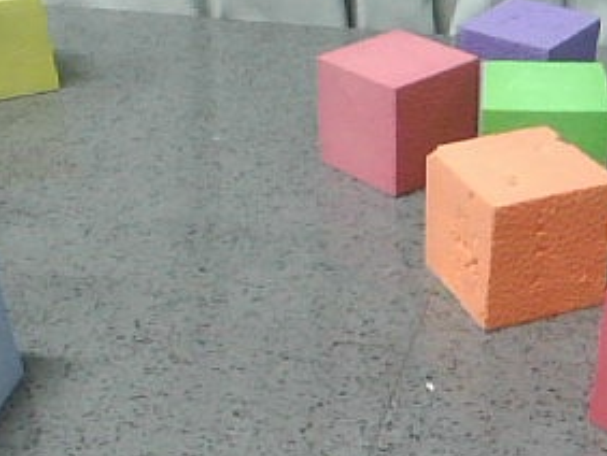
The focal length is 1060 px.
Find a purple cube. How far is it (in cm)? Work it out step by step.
Pixel: (524, 29)
Endpoints: (459, 28), (599, 31)
Apparent size = sqrt((599 - 459)^2 + (31 - 28)^2) = 140 px
Real size: about 7.8 cm
Depth = focal length * real size / apparent size = 1060 * 7.8 / 140 = 59.1 cm
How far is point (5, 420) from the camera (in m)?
0.406
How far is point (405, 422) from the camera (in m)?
0.403
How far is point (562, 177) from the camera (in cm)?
43.6
